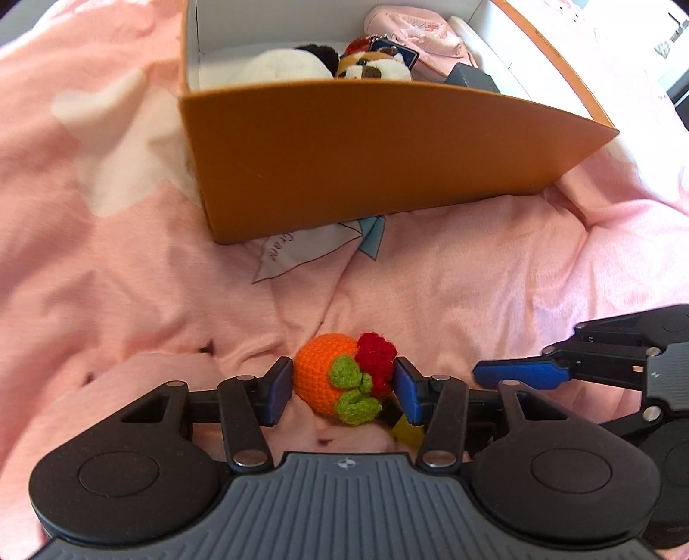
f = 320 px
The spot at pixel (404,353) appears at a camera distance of 0.20 meters.
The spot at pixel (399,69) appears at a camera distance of 0.18 meters.
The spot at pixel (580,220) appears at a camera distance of 0.24 meters.
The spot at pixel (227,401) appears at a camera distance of 0.09 meters.
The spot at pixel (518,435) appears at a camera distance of 0.06 meters.
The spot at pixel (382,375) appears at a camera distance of 0.14 meters.
